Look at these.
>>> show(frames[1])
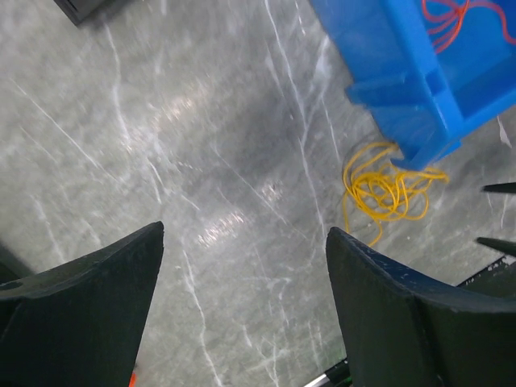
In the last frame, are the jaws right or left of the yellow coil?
left
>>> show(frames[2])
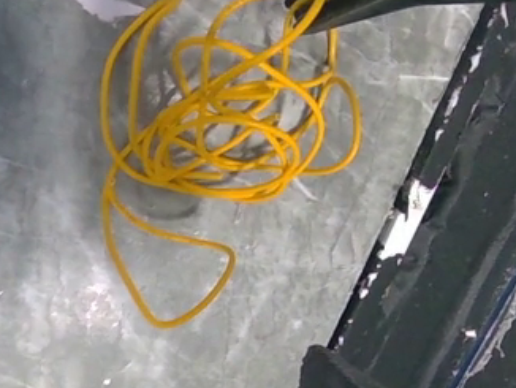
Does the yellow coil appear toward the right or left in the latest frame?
left
